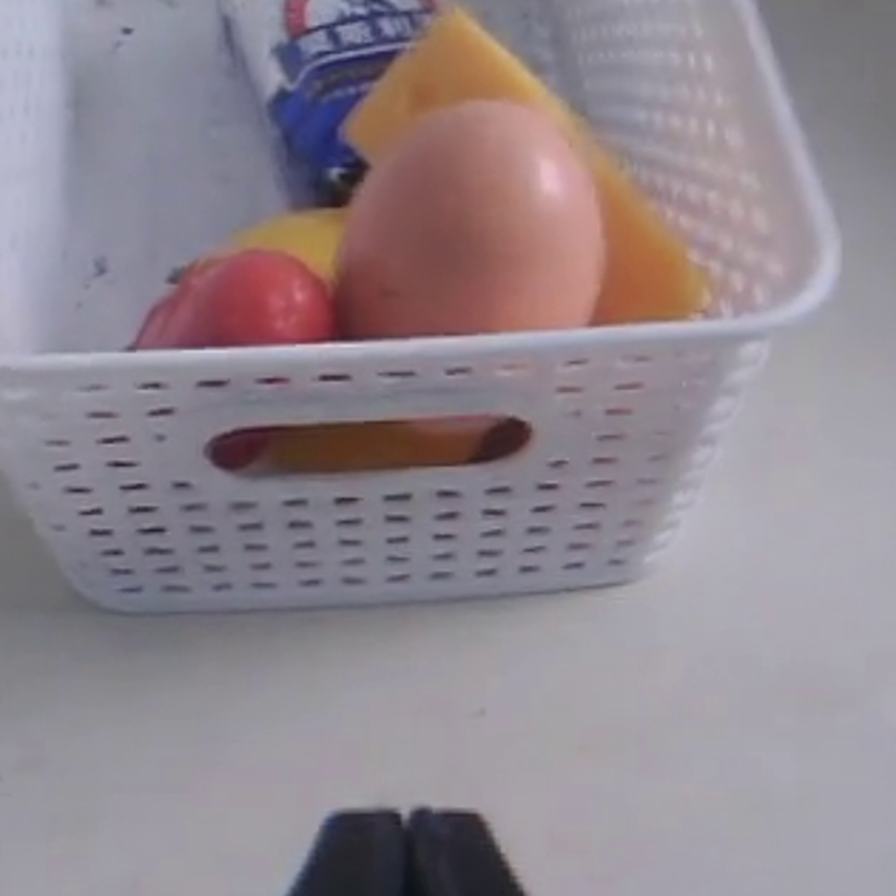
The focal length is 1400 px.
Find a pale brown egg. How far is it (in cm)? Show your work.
Position in the image: (476, 231)
Endpoints: (349, 224), (599, 210)
Size in the image = √((599 − 349)² + (224 − 210)²) = 250 px
Actual size ≈ 3.9 cm
Depth = focal length × actual size / size in the image = 1400 × 3.9 / 250 = 21.8 cm
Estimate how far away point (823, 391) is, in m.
0.316
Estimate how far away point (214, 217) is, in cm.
33.8
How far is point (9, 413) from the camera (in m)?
0.216
